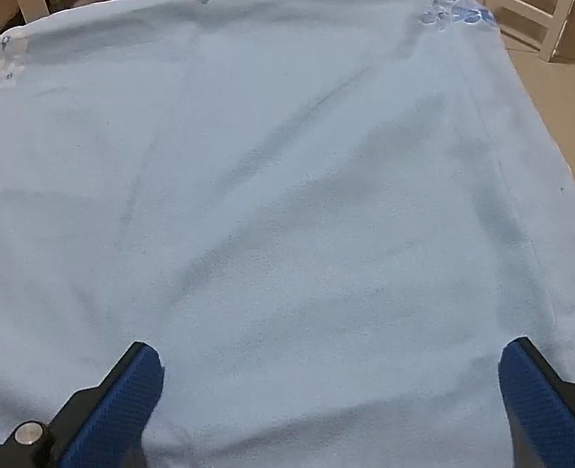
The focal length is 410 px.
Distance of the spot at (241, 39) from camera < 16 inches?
Yes
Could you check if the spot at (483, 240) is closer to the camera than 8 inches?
Yes
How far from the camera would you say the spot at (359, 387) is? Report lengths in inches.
I'd say 4.4 inches.
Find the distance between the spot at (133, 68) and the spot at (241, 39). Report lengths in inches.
approx 2.4 inches
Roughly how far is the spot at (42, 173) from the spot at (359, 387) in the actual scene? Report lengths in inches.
That's roughly 6.6 inches.
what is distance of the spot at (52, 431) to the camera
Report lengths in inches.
Roughly 2.8 inches.
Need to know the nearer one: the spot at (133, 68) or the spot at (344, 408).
Should be the spot at (344, 408).
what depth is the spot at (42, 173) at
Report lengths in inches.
Roughly 6.8 inches.
